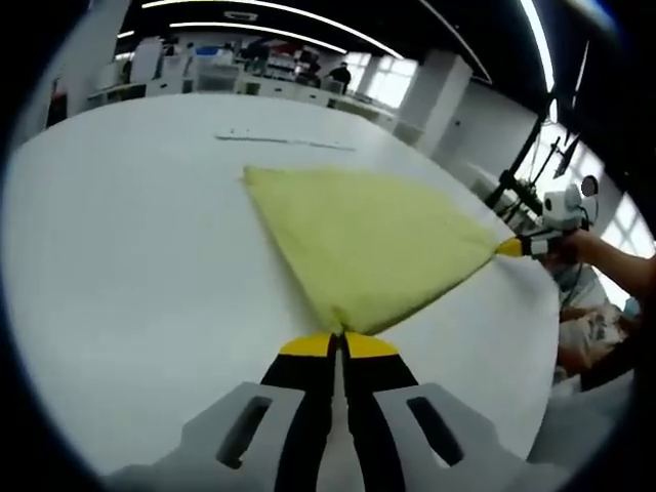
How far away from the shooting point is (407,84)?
3.927 m

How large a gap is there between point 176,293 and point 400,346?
0.150m

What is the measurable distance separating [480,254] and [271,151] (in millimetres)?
358

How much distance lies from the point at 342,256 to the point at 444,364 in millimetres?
118

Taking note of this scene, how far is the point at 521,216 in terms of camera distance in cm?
147.5

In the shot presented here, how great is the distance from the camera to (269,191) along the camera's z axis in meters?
0.217

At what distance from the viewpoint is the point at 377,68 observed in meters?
4.374

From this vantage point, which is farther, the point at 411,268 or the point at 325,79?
the point at 325,79

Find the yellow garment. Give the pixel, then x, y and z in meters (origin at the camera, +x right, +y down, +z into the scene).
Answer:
(364,241), at (0.025, 0.000, 0.198)

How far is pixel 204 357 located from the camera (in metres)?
0.088

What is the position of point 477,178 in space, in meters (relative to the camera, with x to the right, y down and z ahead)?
(1.402, -0.629, 1.793)

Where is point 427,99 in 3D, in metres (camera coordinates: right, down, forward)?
(1.734, -2.706, 3.255)

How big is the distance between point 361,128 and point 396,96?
15.843ft

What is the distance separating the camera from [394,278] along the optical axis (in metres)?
0.175

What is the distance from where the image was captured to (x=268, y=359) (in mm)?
102

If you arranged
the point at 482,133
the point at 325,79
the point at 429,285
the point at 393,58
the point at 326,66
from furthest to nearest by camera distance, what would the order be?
the point at 326,66 > the point at 393,58 > the point at 482,133 > the point at 325,79 > the point at 429,285

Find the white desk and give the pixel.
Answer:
[124,256]

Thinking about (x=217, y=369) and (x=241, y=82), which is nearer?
(x=217, y=369)

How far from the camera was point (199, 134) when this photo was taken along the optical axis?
11.43 inches
